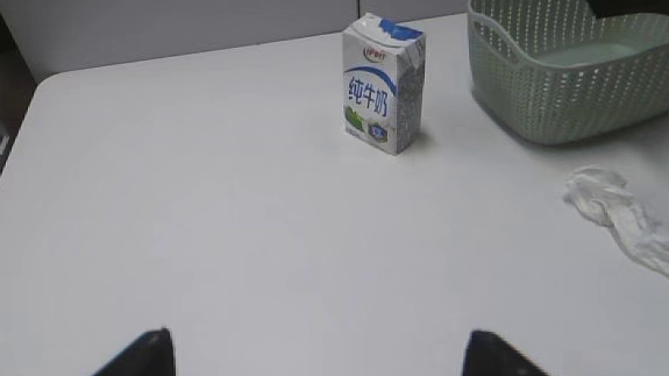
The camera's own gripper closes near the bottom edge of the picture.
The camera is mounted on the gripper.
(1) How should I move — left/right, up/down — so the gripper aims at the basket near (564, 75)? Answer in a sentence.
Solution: Move 19.2 centimetres to the right and 1.9 centimetres up to align with the basket.
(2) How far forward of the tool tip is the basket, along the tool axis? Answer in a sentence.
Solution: I'd say 34.2 centimetres.
